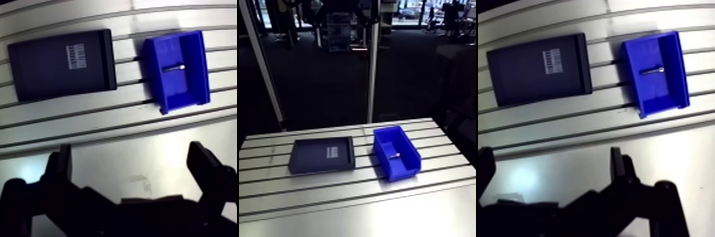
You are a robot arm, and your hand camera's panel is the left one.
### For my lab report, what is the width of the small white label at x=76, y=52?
3.6 centimeters

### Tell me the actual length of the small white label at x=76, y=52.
5.1 centimeters

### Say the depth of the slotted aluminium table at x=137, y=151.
57.0 centimeters

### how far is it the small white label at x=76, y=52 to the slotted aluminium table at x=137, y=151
27.1 centimeters

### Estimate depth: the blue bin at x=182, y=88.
51.6 centimeters

